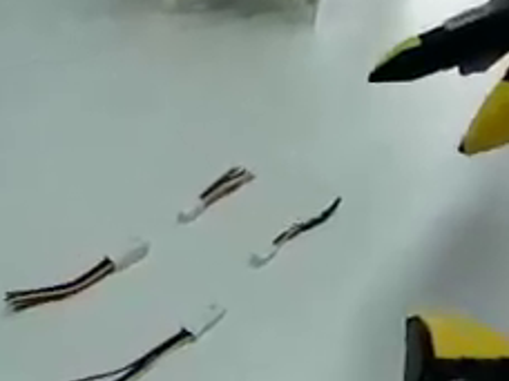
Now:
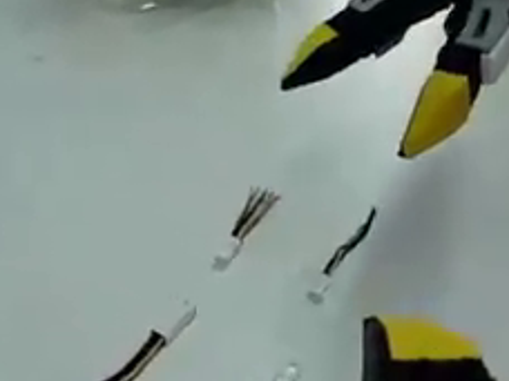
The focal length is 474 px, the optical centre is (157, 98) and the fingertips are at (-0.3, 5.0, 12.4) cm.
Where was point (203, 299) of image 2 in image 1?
[157, 243]
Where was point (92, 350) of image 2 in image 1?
[56, 264]
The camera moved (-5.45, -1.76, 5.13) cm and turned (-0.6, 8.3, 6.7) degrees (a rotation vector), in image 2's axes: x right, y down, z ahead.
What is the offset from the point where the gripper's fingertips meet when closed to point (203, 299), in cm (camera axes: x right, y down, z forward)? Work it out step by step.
Match in image 1: (157, 243)
Lens distortion: significant, but it mostly cancels in the depth
Corrected for the turn = (157, 243) rotated by (0.6, -8.3, -6.7) degrees = (105, 242)
Disparity in x = 105 - 203 = -98 px
Pixels from centre = 105 - 157 = -52 px
Depth = (focal length * move right - pixels from centre * move ahead) / disparity = (474 * (-5.45) - (-52) * 5.13) / (-98) = (-2583.3 - (-266.76)) / (-98) = -2316.54 / (-98) = 23.6 cm
Right of the camera ~ 2.5 cm
Down from the camera ~ 10.8 cm
From the fingertips = (right, down, depth) - fingertips = (2.5, 10.8, 23.6) - (-0.3, 5.0, 12.4) = (2.8, 5.8, 11.2) cm
Is that point where the fingertips would close? no
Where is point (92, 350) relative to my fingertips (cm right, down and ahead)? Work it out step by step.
Match in image 1: (56, 264)
Lens distortion: significant, but it mostly cancels in the depth
Corrected for the turn = (56, 264) rotated by (0.6, -8.3, -6.7) degrees = (3, 280)
Disparity in x = 3 - 92 = -89 px
Pixels from centre = 3 - 157 = -154 px
Depth = (focal length * move right - pixels from centre * move ahead) / disparity = (474 * (-5.45) - (-154) * 5.13) / (-89) = (-2583.3 - (-790.02)) / (-89) = -1793.28 / (-89) = 20.1 cm
Right of the camera ~ -3.1 cm
Down from the camera ~ 12.0 cm
From the fingertips = (right, down, depth) - fingertips = (-3.1, 12.0, 20.1) - (-0.3, 5.0, 12.4) = (-2.8, 7.0, 7.7) cm
Is that point where the fingertips would close? no
